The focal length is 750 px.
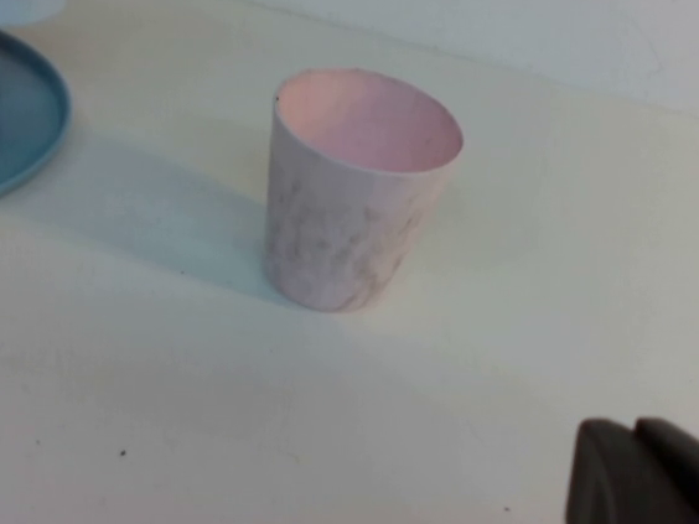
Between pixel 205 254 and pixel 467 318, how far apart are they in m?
0.13

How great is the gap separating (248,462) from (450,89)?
1.190ft

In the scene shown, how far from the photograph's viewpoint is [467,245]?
16.14 inches

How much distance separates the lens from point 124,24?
0.50 meters

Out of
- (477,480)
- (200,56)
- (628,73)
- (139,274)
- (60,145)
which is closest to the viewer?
(477,480)

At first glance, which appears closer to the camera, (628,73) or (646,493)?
(646,493)

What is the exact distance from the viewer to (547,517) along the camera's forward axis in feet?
0.95

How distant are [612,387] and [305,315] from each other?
0.15m

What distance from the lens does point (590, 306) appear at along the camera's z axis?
15.61 inches

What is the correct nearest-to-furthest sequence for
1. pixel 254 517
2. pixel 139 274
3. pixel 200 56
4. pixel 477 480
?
1. pixel 254 517
2. pixel 477 480
3. pixel 139 274
4. pixel 200 56

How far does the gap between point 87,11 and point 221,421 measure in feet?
1.10

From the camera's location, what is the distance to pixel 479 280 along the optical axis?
38.8cm

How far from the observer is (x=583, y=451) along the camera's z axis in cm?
11.4

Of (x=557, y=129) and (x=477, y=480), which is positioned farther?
(x=557, y=129)

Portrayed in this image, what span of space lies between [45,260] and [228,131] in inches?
5.87

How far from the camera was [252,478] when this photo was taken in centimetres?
26.5

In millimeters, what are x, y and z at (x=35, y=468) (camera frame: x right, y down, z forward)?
(-103, 68, 245)

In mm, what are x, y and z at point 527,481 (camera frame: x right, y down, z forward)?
(70, 87, 299)

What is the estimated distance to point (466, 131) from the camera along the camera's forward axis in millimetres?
510

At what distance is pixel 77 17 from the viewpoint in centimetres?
48.6

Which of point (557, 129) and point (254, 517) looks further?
point (557, 129)

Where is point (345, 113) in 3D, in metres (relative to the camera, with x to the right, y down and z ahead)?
(-0.002, -0.066, 0.334)

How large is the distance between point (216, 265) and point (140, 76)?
170 millimetres
